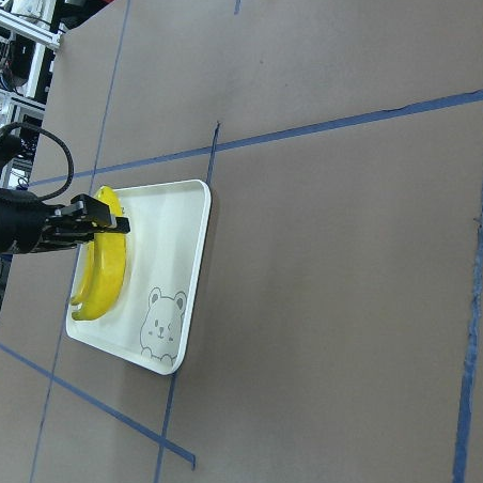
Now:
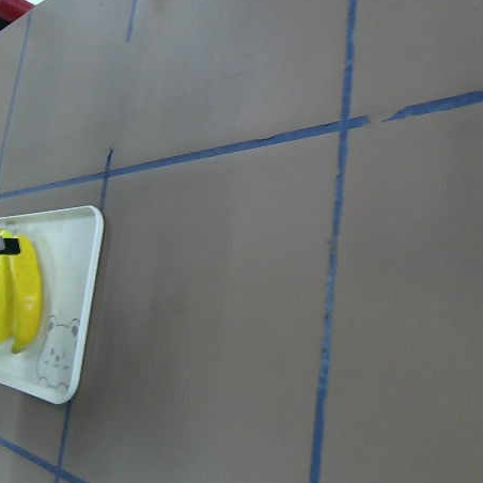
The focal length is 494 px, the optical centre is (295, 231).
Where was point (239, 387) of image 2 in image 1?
[366, 369]
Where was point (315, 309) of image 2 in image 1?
[459, 291]
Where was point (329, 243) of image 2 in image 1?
[477, 220]
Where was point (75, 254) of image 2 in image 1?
[181, 228]
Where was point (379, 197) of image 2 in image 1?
out of view
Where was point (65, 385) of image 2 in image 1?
[171, 356]
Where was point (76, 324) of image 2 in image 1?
[182, 296]
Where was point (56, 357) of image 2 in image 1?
[160, 328]
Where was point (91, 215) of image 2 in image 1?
[199, 189]
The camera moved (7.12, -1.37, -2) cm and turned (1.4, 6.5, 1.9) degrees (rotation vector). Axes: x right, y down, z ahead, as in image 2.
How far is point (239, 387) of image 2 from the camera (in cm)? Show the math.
Same point in image 1: (366, 369)
Lens distortion: small
Corrected for the turn = (366, 369) rotated by (-1.4, -6.5, -1.9) degrees = (314, 379)
Disparity in x = 314 - 239 = 75 px
Pixels from centre = 314 - 295 = 19 px
Depth = (focal length * move right - pixels from centre * move ahead) / disparity = (494 * 7.12 - 19 * (-2)) / 75 = (3517.28 - (-38)) / 75 = 3555.28 / 75 = 47.4 cm
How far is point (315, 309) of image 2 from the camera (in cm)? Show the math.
Same point in image 1: (459, 291)
Lens distortion: small
Corrected for the turn = (459, 291) rotated by (-1.4, -6.5, -1.9) degrees = (401, 297)
Disparity in x = 401 - 315 = 86 px
Pixels from centre = 401 - 295 = 106 px
Depth = (focal length * move right - pixels from centre * move ahead) / disparity = (494 * 7.12 - 106 * (-2)) / 86 = (3517.28 - (-212)) / 86 = 3729.28 / 86 = 43.4 cm
